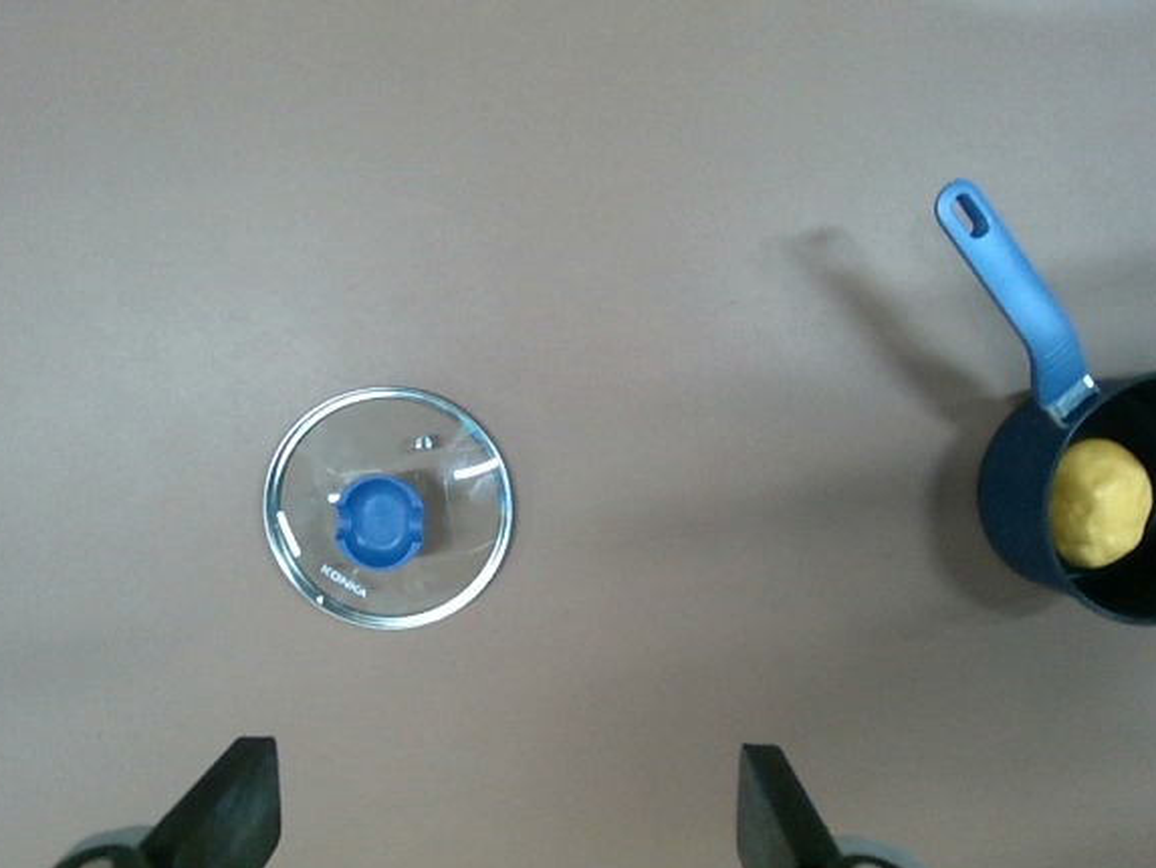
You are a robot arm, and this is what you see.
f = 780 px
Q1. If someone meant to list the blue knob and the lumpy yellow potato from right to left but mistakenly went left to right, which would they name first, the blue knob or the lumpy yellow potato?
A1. the blue knob

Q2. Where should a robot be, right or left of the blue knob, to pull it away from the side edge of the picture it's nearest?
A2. right

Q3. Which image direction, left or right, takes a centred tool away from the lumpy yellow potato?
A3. left

